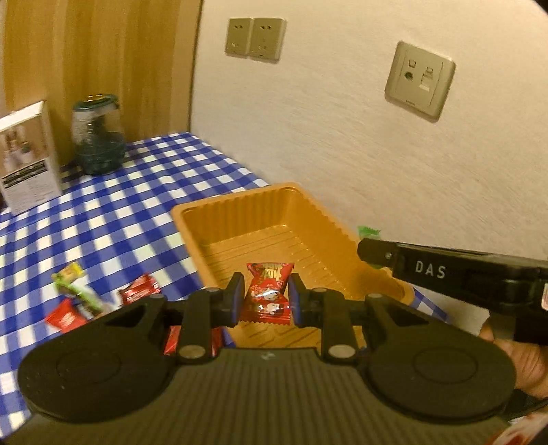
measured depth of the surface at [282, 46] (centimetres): 39.2
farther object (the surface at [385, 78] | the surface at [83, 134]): surface at [83, 134]
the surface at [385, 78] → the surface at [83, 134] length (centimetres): 54.8
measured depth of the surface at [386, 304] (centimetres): 8.4
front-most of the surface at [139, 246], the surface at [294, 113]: surface at [139, 246]
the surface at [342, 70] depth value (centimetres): 33.4
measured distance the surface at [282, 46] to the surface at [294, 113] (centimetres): 13.3
